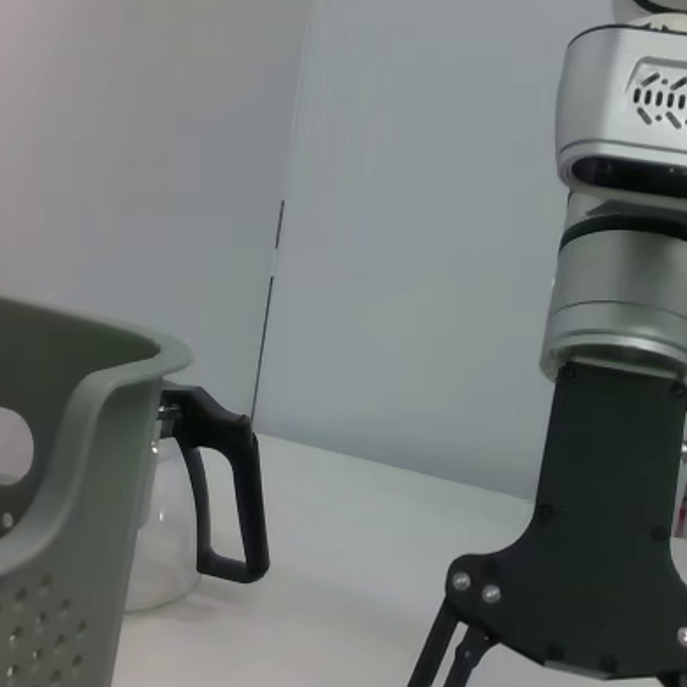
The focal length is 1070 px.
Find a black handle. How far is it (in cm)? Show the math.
Position in the image: (201, 422)
Edges: (196, 387), (247, 582)
Size in the image = √((247 − 196)² + (582 − 387)²) = 202 px
Real size ≈ 11.4 cm
Distance from the camera = focal length × real size ÷ size in the image = 1070 × 11.4 ÷ 202 = 60.4 cm
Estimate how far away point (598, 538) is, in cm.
35.5
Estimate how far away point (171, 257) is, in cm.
80.5
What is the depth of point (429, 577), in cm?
69.6
